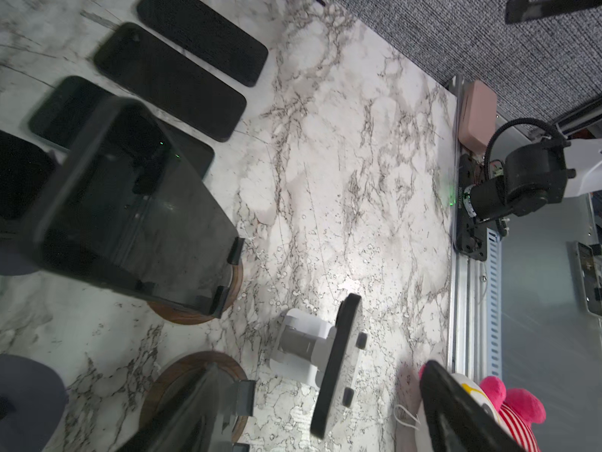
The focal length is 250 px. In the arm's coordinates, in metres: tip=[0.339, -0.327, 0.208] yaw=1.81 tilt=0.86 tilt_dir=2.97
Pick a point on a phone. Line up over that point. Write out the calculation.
Phone: pixel (134, 58)
Spot straight below the gripper: (237, 339)
Gap right in the picture ≈ -0.135 m
Gap up in the picture ≈ 0.276 m
Picture right, in the arm's axes = (cos(yaw), sin(yaw)) = (cos(1.81), sin(1.81)) = (-0.237, 0.972)
Picture up, in the arm's axes = (-sin(yaw), cos(yaw)) = (-0.972, -0.237)
Move = gap right × picture right + gap up × picture up = -0.135 × (-0.237, 0.972) + 0.276 × (-0.972, -0.237) = (-0.236, -0.197) m
Goal = tip + move = (0.339, -0.327) + (-0.236, -0.197) = (0.103, -0.524) m
Length of the move = √((-0.236)² + (-0.197)²) = 0.307 m
Lined up before moving (within 0.02 m)? 0.307 ≥ 0.02, so no
